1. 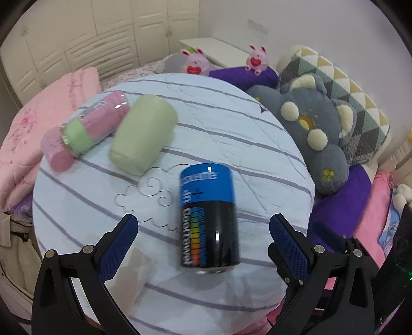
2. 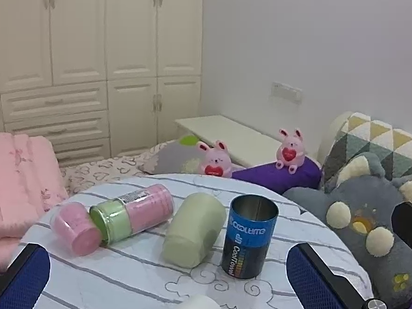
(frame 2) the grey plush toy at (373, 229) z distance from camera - 0.70 m.
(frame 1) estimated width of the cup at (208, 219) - 0.06 m.
